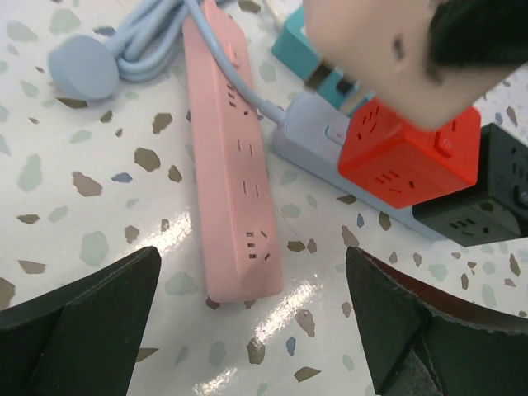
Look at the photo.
Nudge the long pink power strip a little rightward in the picture: are the plug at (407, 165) and the long pink power strip then further apart or closer together?
Answer:
closer together
If a horizontal line sweeps up the photo from its bottom edge, which would it touch first, the long pink power strip or the plug?
Answer:
the long pink power strip
Pulling the plug to centre it in the picture: is the leading edge its left or right side?
Answer:
left
